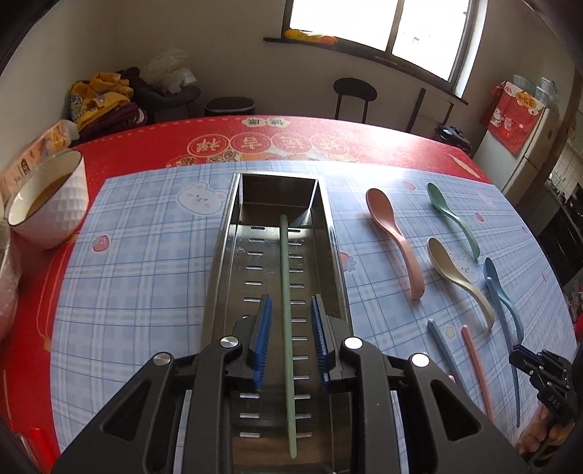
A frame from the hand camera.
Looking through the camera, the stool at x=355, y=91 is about 962 millimetres away.
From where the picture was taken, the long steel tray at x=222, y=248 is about 162 millimetres away.
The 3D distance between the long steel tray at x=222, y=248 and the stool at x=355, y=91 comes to 1205 millimetres.
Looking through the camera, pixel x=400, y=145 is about 454 millimetres away.
